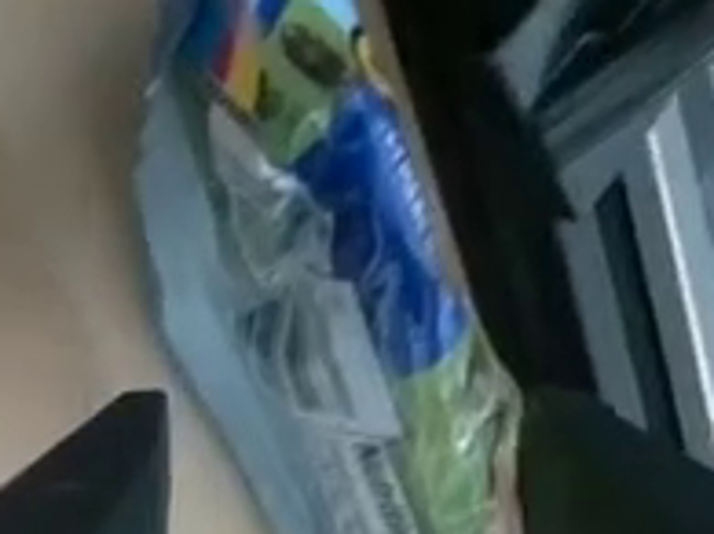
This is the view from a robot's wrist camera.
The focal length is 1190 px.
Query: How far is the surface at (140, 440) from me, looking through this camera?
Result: 9.3 centimetres
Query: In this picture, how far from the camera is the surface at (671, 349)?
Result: 16.5 centimetres
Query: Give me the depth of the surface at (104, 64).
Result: 12.5 centimetres
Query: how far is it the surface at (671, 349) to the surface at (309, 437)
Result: 5.8 centimetres
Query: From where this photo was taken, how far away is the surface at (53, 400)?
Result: 12.7 centimetres
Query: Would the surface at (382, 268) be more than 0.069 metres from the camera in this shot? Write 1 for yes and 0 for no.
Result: 1
